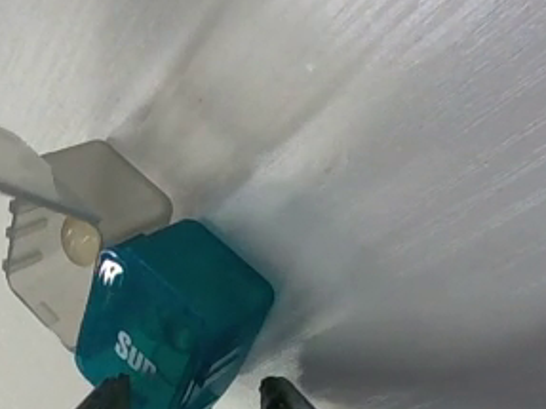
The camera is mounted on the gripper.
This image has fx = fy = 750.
Who is nearer to the camera, point (326, 371) or point (467, 37)?
Options: point (326, 371) | point (467, 37)
Answer: point (467, 37)
Can you tell how far point (276, 349) is from the camera?
Options: 8 centimetres | 15 centimetres | 5 centimetres | 3 centimetres
Answer: 15 centimetres
Does the camera see point (392, 109) from a shorter distance than point (204, 158)?
Options: Yes | No
Answer: Yes
Range to point (269, 215)?
Options: 7 centimetres | 14 centimetres | 4 centimetres
Answer: 14 centimetres
How far back from the lens is point (297, 59)?
Options: 3 centimetres | 13 centimetres | 6 centimetres
Answer: 13 centimetres
Could you work out the distance between point (326, 371) and point (204, 158)?
Options: 5 centimetres | 7 centimetres
Answer: 5 centimetres
distance from point (467, 37) to point (276, 349)?
Options: 7 centimetres | 32 centimetres | 12 centimetres | 19 centimetres
Answer: 7 centimetres
